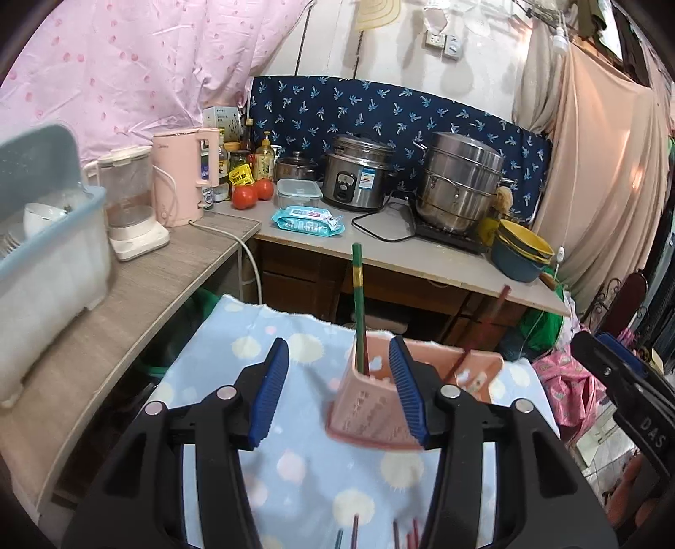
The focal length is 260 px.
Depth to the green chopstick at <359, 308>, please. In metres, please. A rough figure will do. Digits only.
0.24
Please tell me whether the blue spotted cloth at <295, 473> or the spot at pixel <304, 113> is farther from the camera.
spot at pixel <304, 113>
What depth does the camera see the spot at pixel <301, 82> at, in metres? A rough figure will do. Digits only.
0.92
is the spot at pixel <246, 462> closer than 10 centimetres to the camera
No.
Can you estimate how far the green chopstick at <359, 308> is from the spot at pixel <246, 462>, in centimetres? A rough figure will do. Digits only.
22
